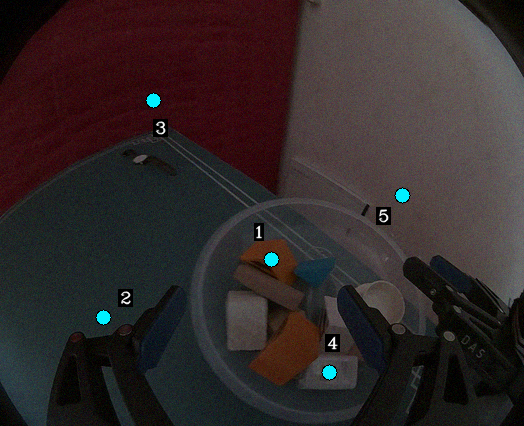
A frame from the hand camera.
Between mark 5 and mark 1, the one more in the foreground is mark 1.
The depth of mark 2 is 0.137 metres.
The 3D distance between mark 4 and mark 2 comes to 0.205 metres.
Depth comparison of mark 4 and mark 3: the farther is mark 3.
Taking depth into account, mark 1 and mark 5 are 0.613 metres apart.
